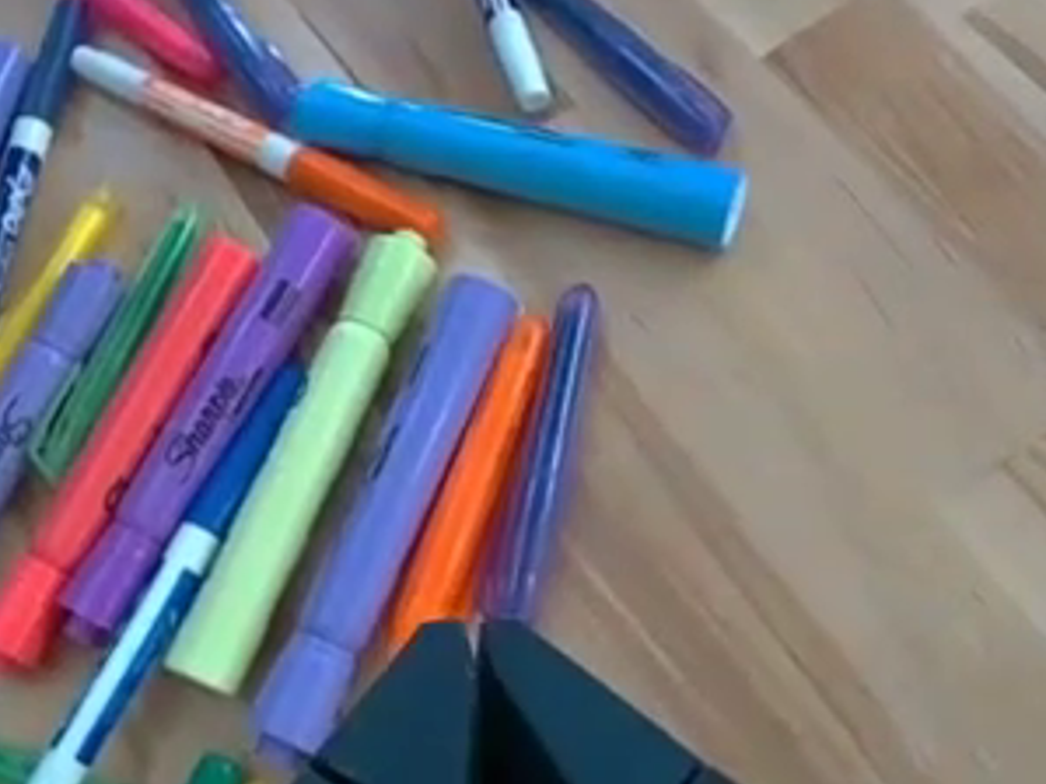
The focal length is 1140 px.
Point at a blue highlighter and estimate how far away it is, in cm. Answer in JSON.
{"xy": [669, 194], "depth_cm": 26.8}
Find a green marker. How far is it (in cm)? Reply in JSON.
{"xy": [218, 645], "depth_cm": 25.3}
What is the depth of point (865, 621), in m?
0.238
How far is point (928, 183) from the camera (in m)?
0.269
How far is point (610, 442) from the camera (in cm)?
26.5
